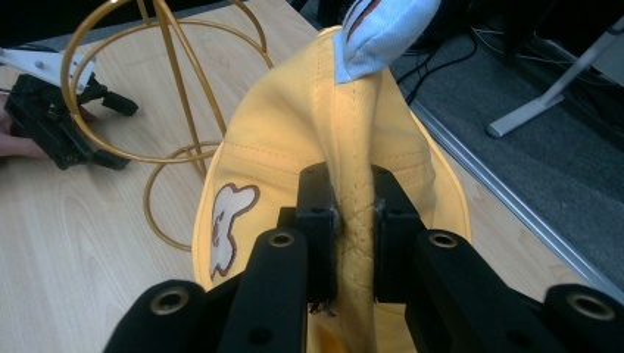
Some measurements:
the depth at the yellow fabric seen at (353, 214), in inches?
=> Roughly 3.3 inches
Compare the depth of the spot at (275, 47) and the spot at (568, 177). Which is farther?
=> The spot at (568, 177)
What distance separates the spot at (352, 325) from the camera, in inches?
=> Roughly 3.3 inches
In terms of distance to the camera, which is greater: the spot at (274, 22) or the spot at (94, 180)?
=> The spot at (274, 22)
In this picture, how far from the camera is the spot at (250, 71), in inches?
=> Roughly 21.1 inches
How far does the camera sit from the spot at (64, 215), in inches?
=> Roughly 14.7 inches
